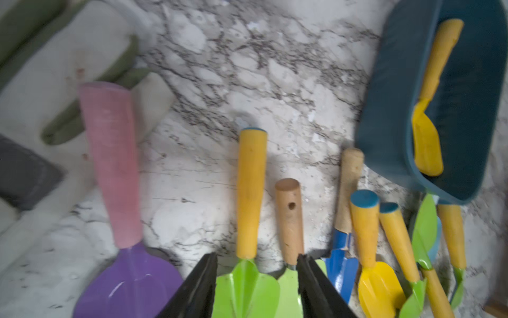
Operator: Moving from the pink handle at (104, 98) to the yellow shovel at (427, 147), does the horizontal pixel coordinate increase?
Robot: yes
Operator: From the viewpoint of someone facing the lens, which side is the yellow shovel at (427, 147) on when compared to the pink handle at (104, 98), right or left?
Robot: left
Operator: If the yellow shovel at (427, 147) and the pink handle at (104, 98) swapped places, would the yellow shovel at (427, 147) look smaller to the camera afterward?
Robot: no
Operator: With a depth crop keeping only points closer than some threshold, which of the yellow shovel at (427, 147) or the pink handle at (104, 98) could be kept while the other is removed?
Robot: the pink handle
